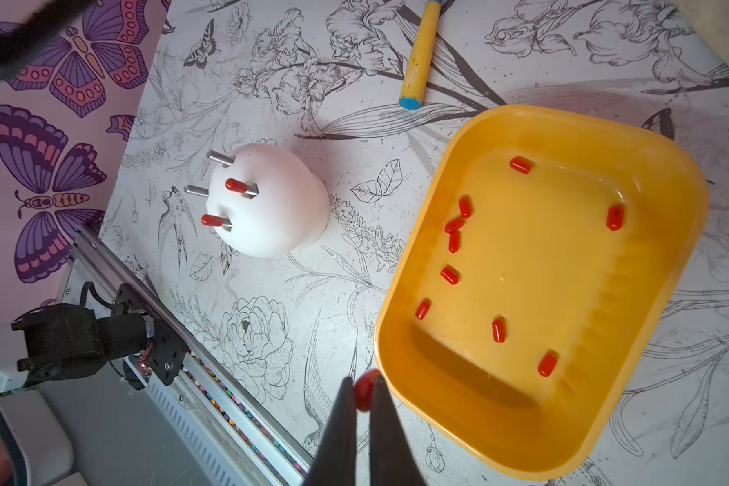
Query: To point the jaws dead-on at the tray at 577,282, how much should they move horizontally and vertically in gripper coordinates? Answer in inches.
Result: right: 7 in; down: 2 in
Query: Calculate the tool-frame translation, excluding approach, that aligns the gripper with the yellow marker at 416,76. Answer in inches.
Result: right: 2 in; up: 4 in
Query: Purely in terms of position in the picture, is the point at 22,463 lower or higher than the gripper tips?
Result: lower
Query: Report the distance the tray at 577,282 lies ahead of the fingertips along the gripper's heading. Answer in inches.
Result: 5 in
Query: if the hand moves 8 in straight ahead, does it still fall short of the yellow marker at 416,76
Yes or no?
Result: yes
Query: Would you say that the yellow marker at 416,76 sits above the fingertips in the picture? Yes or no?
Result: yes
